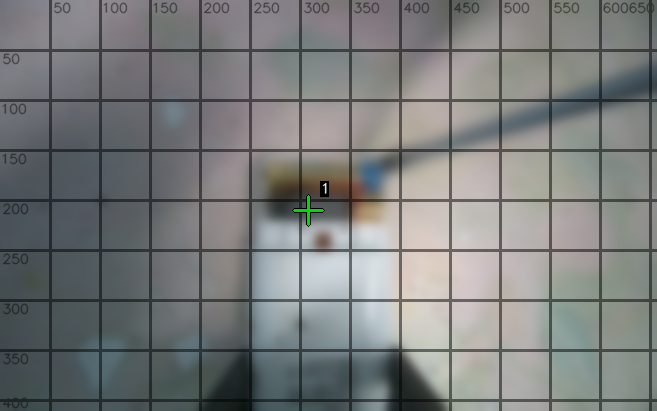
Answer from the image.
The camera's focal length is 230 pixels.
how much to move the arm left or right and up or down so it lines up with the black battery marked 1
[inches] About 0.1 inches left and 2.1 inches up.
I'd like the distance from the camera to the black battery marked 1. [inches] Somewhere near 3.4 inches.
